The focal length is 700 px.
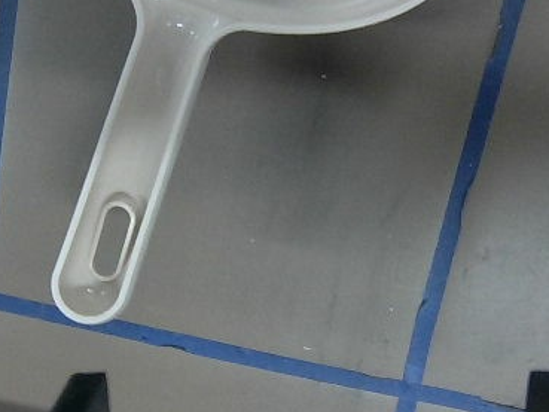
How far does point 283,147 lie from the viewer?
34.9cm

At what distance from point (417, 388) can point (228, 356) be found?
4.05 inches

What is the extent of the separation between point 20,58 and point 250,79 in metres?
0.115

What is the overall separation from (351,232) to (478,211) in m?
0.064

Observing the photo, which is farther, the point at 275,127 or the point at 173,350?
the point at 173,350

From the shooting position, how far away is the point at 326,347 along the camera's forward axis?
0.371m

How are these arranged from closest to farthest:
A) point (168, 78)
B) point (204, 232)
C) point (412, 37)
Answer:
point (168, 78) → point (412, 37) → point (204, 232)

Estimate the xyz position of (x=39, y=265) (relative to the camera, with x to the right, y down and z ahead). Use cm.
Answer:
(-12.5, 3.2, 36.9)

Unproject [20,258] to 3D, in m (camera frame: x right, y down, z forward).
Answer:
(-0.135, 0.028, 0.368)

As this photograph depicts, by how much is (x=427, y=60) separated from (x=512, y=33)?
0.041m

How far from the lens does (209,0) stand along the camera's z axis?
1.081ft

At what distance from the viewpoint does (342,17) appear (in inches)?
12.94

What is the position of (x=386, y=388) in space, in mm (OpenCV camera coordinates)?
(60, 99, 374)

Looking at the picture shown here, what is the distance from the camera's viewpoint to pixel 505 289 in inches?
14.13

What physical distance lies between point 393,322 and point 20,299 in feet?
0.656

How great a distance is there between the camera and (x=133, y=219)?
0.906 feet

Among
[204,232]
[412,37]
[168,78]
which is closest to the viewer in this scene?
[168,78]

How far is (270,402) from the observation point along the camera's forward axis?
37.9cm

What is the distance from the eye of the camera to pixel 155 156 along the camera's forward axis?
0.283 m

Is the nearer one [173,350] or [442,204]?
[442,204]

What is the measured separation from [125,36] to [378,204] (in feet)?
0.493

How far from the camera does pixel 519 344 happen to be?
365 mm
